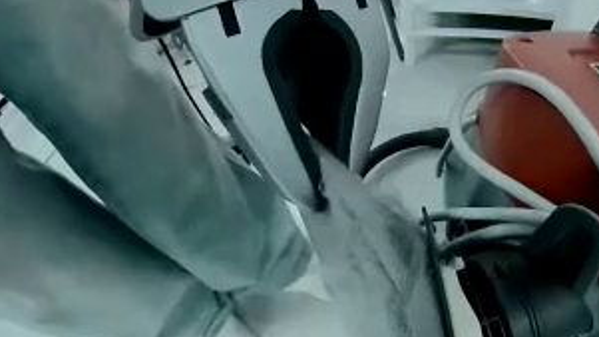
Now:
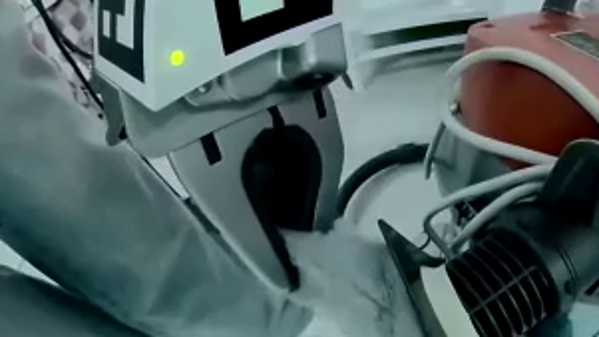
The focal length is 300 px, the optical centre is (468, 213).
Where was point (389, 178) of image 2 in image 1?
[416, 157]
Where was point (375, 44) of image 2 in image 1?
[437, 23]
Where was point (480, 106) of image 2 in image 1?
[497, 125]
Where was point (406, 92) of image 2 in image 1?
[456, 78]
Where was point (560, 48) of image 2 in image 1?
[593, 84]
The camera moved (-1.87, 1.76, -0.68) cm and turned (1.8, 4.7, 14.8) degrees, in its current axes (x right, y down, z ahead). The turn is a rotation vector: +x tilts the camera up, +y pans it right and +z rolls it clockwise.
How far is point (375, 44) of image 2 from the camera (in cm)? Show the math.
In image 1: (437, 23)
Lens distortion: too large to triangulate
Depth by eye ~ 87.6 cm
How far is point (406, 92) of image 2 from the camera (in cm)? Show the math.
In image 1: (456, 78)
Lens distortion: too large to triangulate
Depth by eye ~ 91.2 cm
